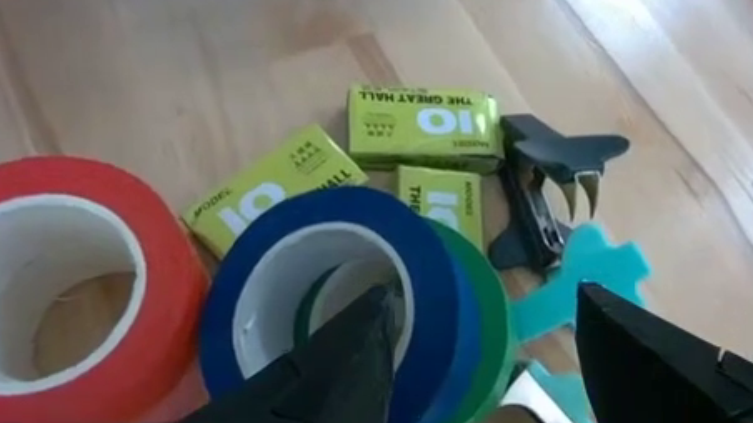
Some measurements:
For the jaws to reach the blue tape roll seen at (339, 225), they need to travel 3 centimetres left, 1 centimetre up and 2 centimetres forward.
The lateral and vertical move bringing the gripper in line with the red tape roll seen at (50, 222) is 10 centimetres left and 1 centimetre up.
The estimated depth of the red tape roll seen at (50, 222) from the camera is 13 centimetres.
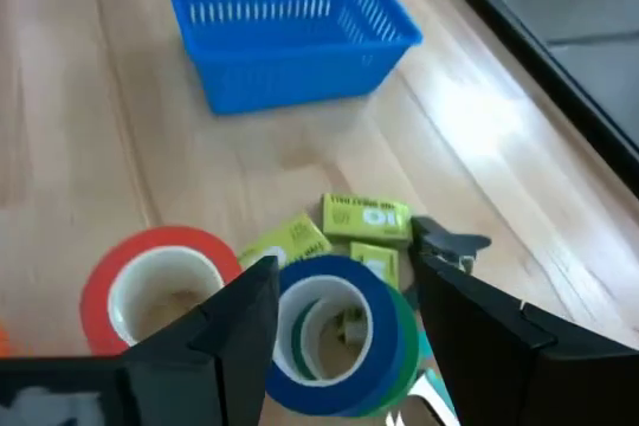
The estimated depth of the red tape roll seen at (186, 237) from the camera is 16 centimetres.
